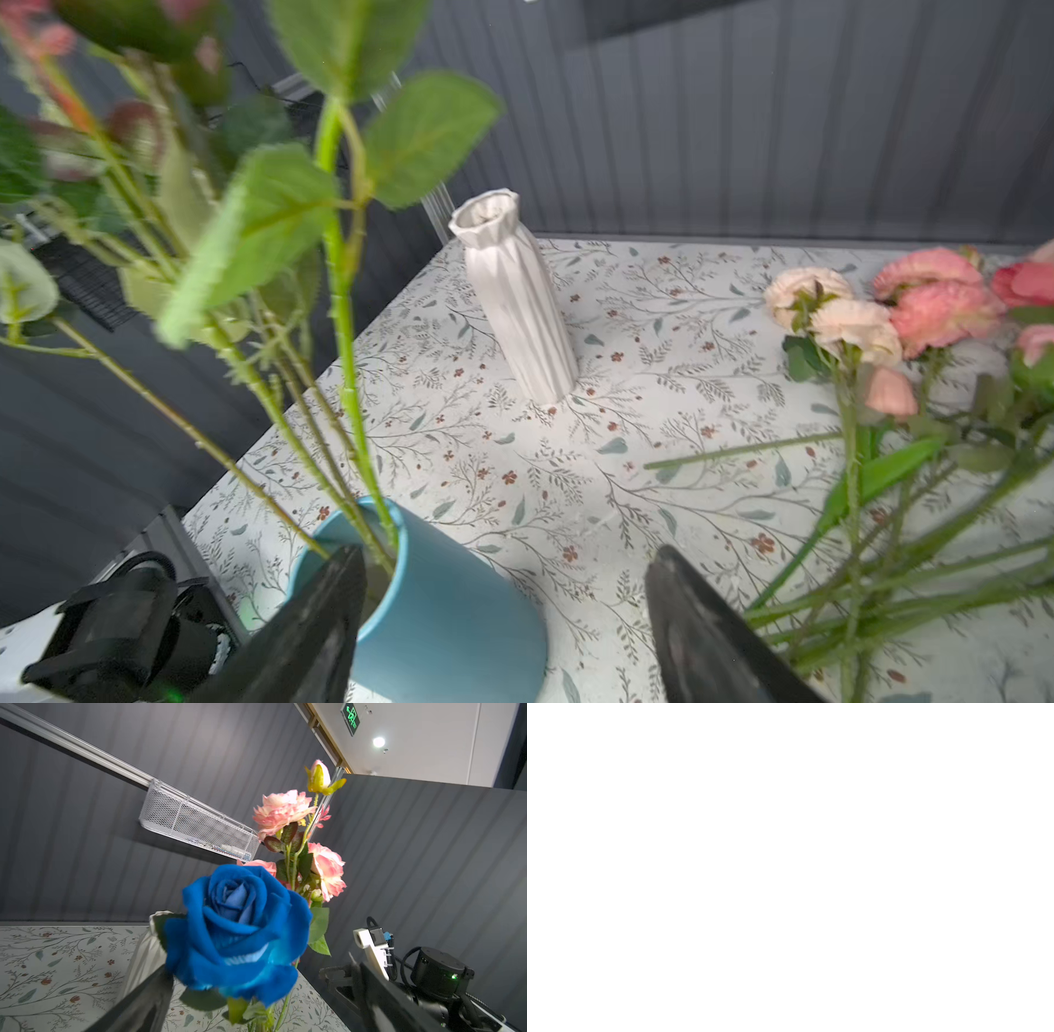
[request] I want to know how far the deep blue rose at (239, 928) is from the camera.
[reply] 7.6 cm
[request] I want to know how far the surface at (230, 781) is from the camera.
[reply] 69.1 cm
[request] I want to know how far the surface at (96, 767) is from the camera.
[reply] 47.7 cm
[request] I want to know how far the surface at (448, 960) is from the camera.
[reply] 32.0 cm
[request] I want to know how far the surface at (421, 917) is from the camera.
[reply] 66.7 cm
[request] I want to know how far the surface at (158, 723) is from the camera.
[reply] 51.0 cm
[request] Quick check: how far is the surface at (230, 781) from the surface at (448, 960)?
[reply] 73.3 cm
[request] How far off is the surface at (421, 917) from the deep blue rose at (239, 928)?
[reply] 84.1 cm
